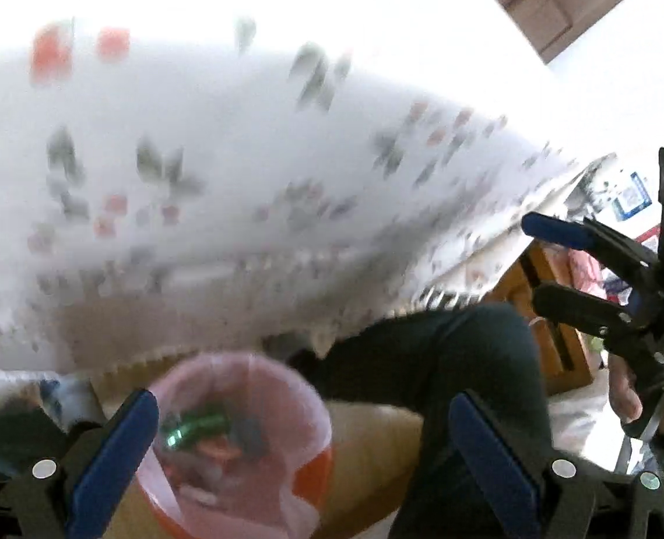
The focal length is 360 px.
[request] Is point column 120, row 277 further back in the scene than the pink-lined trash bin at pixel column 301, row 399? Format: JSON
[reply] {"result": false}
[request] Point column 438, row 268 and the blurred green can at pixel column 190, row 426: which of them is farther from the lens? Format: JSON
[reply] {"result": "blurred green can at pixel column 190, row 426"}
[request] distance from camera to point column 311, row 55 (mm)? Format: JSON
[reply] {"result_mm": 115}
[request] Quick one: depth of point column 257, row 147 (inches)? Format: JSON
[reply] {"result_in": 6}
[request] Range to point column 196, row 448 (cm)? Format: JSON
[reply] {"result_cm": 58}
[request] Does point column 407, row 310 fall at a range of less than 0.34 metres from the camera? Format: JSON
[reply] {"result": false}
